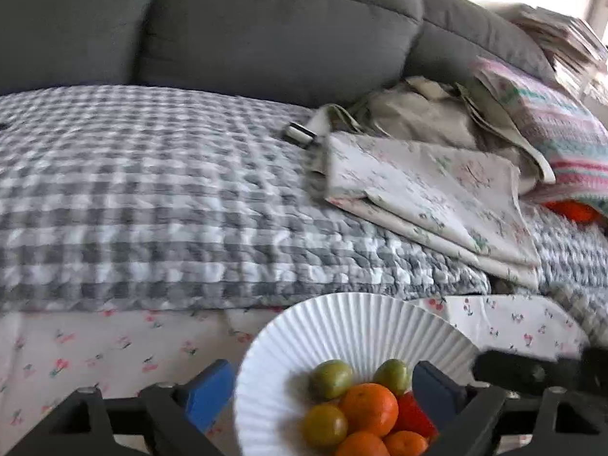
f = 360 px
(1) Is the claim 'the red fruit @ (412, 420) is not on the right side of the photo' correct? Return JSON.
Solution: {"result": "no"}
(2) Would tapping the red fruit @ (412, 420) from the left move it closer to the middle of the image? Return JSON.
Solution: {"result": "no"}
